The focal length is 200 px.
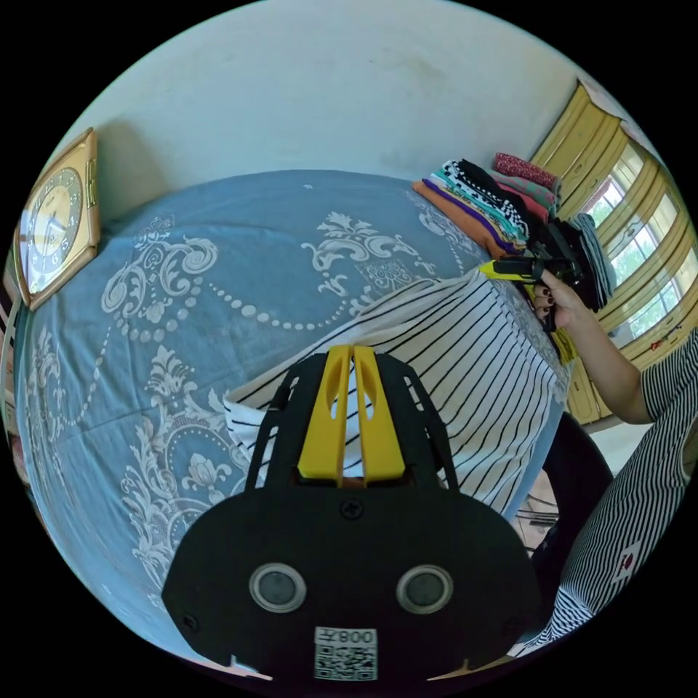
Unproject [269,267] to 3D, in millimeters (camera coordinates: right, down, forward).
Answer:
(-158, -169, 355)

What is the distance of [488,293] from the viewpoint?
52.4 centimetres

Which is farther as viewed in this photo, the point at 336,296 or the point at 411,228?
the point at 411,228

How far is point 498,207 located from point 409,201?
35.4 cm

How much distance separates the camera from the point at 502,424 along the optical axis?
0.35 m

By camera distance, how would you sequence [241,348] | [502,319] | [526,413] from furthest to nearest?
[502,319], [526,413], [241,348]

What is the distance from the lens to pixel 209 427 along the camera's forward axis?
0.23 metres

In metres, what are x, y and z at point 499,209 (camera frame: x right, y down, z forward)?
(0.561, -0.557, 0.532)

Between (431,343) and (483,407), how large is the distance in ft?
0.57

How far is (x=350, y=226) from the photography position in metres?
0.47

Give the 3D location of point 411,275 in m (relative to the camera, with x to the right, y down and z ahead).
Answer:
(0.146, -0.193, 0.461)

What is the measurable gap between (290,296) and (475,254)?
2.287 feet

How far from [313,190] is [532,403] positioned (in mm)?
861

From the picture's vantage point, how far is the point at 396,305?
390mm

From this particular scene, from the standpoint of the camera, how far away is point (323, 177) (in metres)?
0.55

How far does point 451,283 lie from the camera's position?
473 millimetres

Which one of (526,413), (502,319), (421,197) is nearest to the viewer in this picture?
(526,413)

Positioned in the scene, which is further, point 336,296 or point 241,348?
point 336,296

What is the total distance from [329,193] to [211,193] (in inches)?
14.15

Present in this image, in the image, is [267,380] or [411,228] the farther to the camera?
[411,228]

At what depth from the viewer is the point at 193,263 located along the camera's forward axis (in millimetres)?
312

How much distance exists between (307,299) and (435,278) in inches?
13.52

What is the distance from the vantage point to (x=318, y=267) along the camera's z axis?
38.8 centimetres
